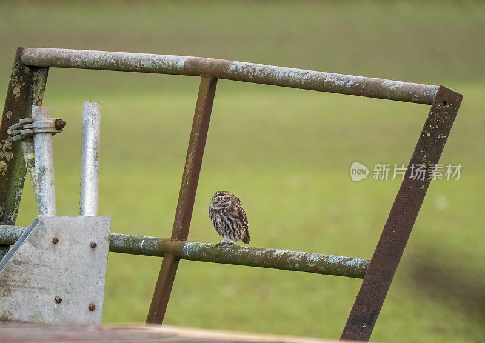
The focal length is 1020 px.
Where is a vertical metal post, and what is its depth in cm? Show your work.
Position in the image: (185, 196)
Opposite edges: (156, 323), (212, 77)
Apparent size = sqrt((212 - 156)^2 + (323 - 77)^2) = 252 px
True size: about 91.5 cm
Distance from the camera = focal length * true size / apparent size = 1020 * 91.5 / 252 = 370.4 cm
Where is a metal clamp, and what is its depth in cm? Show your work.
Position in the image: (36, 127)
Opposite edges: (10, 131), (65, 123)
Apparent size = sqrt((65 - 10)^2 + (131 - 123)^2) = 56 px
True size: about 19.9 cm
Distance from the camera = focal length * true size / apparent size = 1020 * 19.9 / 56 = 362.5 cm
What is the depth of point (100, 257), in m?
3.389
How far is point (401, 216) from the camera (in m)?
3.176
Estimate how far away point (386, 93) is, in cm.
333.8
